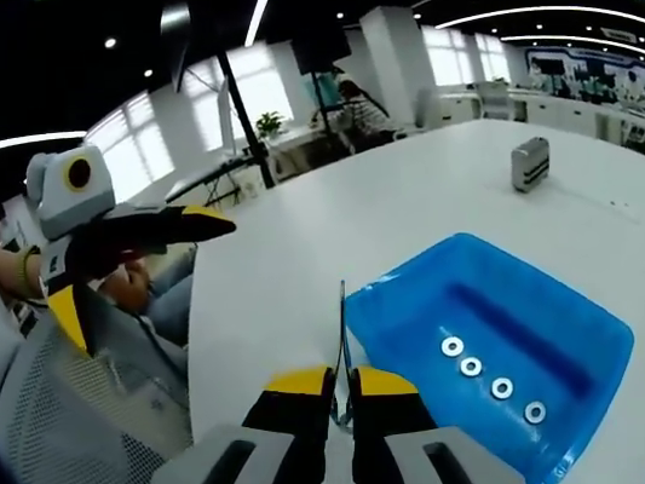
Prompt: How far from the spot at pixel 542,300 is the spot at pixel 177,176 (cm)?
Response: Approximately 454.6 cm.

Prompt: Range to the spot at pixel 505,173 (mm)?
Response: Estimated at 366 mm.

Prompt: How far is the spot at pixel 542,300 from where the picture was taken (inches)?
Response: Depth: 4.6 in.

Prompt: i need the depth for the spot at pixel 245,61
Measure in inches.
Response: Depth: 130.9 in.

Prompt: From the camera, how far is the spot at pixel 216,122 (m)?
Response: 3.591 m, roughly.

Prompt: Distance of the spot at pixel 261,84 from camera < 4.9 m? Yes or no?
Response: yes

